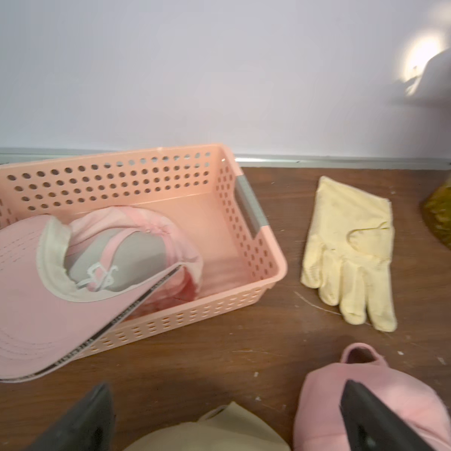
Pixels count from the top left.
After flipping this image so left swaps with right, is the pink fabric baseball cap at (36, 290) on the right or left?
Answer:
right
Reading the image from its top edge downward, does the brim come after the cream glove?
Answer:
yes
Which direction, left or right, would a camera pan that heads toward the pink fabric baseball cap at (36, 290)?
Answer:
left
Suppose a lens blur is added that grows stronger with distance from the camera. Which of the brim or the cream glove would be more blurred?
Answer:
the cream glove
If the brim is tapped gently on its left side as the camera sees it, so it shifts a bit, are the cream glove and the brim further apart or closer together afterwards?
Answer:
closer together
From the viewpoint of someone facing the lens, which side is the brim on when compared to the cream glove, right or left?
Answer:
right
